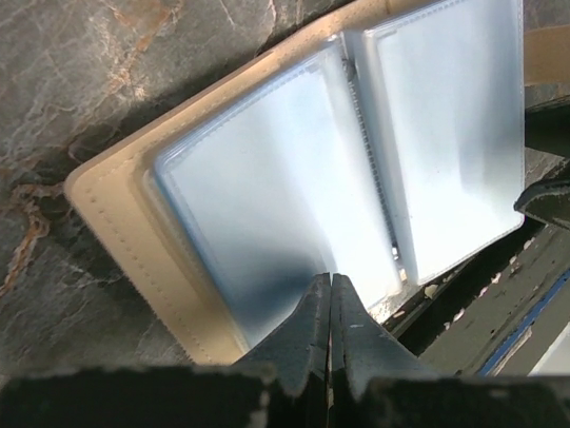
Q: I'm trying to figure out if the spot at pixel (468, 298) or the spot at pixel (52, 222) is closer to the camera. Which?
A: The spot at pixel (52, 222).
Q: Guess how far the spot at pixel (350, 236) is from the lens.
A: 14.8 centimeters.
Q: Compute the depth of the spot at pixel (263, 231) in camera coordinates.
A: 12.7 centimeters.
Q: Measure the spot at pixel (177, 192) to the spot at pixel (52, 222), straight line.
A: 2.7 centimeters.
